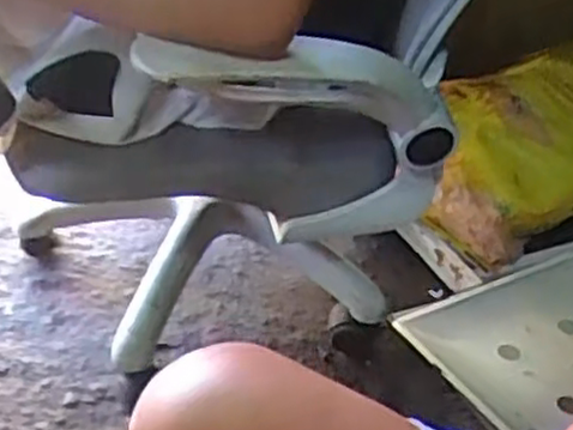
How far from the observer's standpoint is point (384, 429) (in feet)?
1.559

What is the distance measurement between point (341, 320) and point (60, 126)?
0.427m

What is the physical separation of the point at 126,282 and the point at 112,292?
29mm

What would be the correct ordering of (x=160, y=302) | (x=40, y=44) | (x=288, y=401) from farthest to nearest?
(x=160, y=302) → (x=40, y=44) → (x=288, y=401)

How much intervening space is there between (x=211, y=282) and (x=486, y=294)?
37.6 centimetres

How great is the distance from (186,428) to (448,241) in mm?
763

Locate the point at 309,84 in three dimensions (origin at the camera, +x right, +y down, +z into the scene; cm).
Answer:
(2.0, -11.0, 72.9)

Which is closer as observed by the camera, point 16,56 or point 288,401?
point 288,401

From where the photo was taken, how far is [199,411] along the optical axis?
1.503 ft

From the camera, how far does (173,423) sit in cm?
46.3

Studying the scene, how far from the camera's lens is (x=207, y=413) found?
457mm

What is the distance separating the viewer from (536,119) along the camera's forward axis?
3.813 ft

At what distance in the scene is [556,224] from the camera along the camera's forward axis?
1.166 m

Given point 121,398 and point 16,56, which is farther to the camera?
point 121,398

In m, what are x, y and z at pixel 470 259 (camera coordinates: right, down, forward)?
(0.255, 0.061, 1.156)

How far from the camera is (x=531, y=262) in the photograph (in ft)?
3.768

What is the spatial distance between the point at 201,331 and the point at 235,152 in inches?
12.29

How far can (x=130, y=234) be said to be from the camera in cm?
125.0

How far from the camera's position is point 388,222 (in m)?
0.970

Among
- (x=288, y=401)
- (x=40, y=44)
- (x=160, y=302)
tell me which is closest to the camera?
(x=288, y=401)

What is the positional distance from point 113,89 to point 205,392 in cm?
45.1

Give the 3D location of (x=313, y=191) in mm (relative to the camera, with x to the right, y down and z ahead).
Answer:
(30, -26, 928)

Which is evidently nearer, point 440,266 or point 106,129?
point 106,129
